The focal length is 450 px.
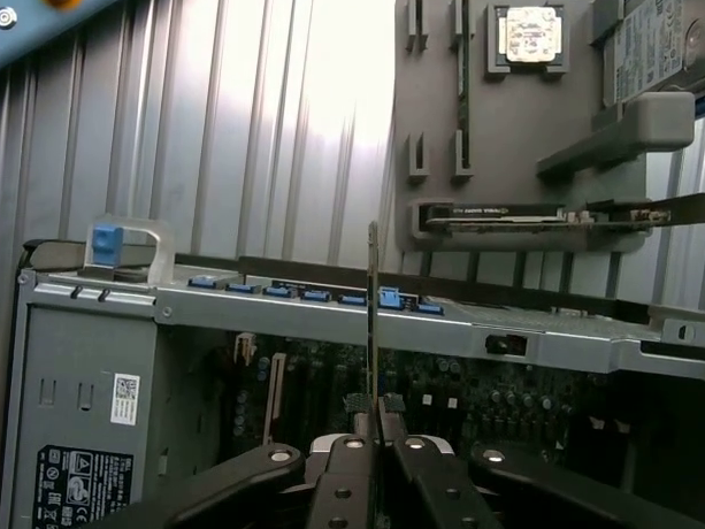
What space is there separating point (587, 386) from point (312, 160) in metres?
0.293

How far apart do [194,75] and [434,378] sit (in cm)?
32.5

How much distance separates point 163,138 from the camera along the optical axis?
386 millimetres

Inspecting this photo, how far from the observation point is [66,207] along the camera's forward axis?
38.6 centimetres

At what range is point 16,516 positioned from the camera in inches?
8.97

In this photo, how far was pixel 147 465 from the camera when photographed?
9.20 inches

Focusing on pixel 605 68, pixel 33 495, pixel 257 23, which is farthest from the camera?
pixel 257 23

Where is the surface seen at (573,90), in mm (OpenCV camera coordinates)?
(181, -143, 372)

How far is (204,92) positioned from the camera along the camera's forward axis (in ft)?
1.262

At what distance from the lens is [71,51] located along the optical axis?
1.258 ft

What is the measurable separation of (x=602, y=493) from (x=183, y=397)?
245 mm

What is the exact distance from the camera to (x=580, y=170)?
1.173 feet

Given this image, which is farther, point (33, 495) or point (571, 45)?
point (571, 45)

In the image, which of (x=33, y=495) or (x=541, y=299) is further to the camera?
(x=541, y=299)

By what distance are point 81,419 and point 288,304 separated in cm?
12.3

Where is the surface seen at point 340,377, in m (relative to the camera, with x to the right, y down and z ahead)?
(-0.009, 0.093, 0.369)

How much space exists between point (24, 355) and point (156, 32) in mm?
293

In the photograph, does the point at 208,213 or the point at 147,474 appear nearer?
the point at 147,474

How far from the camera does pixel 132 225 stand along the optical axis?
0.253 m

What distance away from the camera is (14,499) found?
0.747ft

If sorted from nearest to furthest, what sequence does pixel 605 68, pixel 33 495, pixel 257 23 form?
pixel 33 495, pixel 605 68, pixel 257 23

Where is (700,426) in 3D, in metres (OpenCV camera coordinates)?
(0.230, 0.107, 0.297)

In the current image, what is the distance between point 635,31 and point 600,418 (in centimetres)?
29.0
